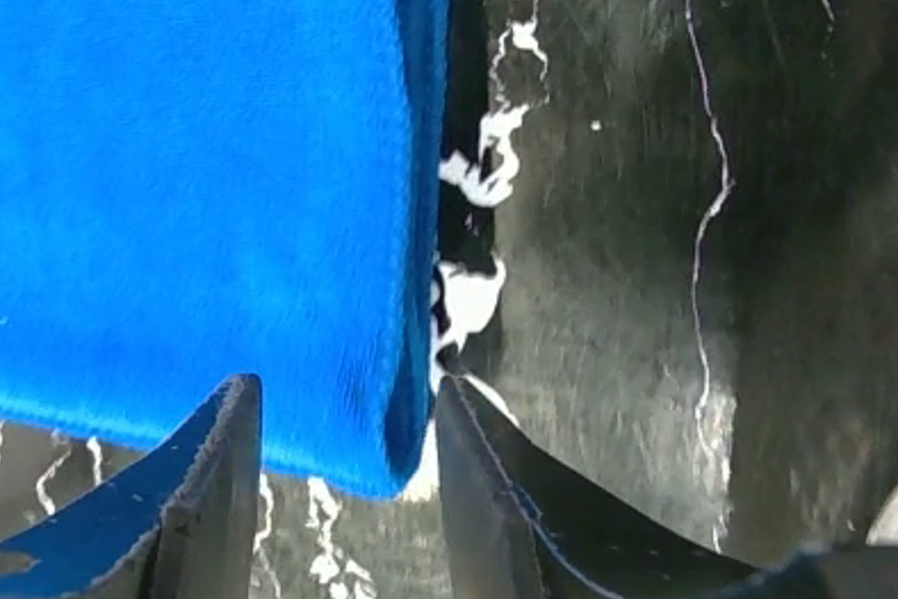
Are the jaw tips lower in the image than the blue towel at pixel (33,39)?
Yes.

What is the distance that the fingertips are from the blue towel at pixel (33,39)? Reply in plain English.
The gap between the jaw tips and the blue towel is about 13.3 cm.

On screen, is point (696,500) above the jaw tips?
No.

